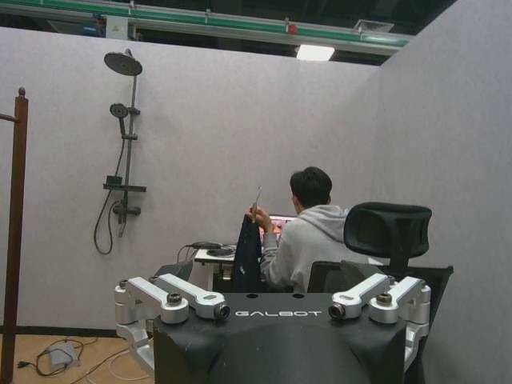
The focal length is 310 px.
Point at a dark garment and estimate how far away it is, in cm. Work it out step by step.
Position in the image: (246, 272)
Endpoints: (235, 253), (261, 254)
Size in pixels = √((261 - 235)² + (254 - 253)²) = 26 px
Real size ≈ 11.9 cm
Depth = focal length · real size / size in pixels = 310 · 11.9 / 26 = 141.9 cm
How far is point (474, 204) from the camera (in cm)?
141.1
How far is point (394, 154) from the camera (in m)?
2.15
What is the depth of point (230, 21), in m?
3.48
